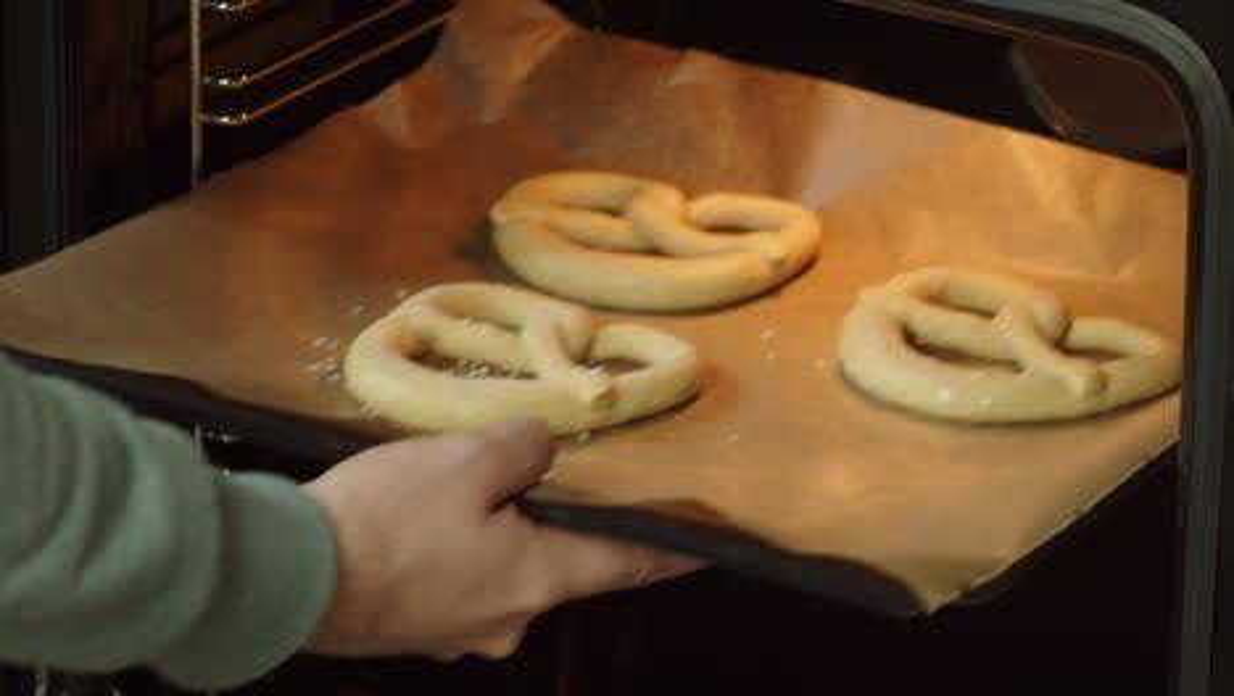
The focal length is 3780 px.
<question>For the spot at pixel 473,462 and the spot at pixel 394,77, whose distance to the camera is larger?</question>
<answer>The spot at pixel 394,77.</answer>
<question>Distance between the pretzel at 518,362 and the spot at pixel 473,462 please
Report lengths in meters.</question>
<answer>0.19 m.</answer>
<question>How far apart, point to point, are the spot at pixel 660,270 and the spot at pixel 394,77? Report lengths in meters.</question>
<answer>0.17 m.</answer>
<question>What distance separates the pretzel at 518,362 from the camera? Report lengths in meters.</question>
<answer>1.47 m.</answer>
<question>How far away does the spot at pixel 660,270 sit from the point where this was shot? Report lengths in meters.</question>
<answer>1.54 m.</answer>
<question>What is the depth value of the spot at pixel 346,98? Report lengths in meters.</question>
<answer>1.62 m.</answer>
